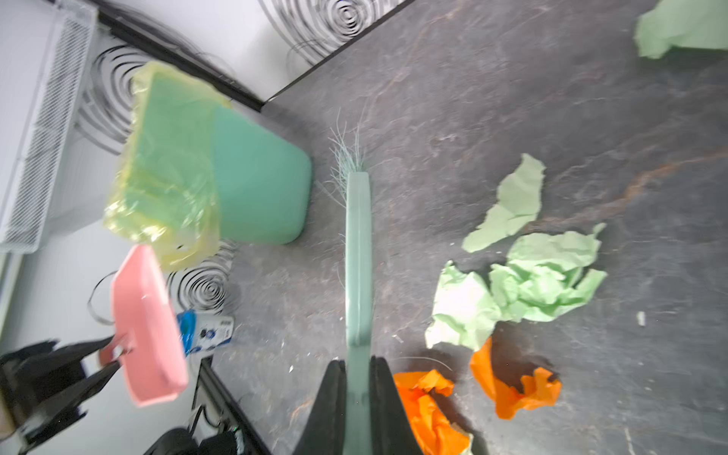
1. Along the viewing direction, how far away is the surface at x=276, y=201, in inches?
17.3 in
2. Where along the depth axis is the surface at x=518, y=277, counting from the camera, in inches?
8.7 in
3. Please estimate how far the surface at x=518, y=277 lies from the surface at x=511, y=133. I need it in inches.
5.3 in
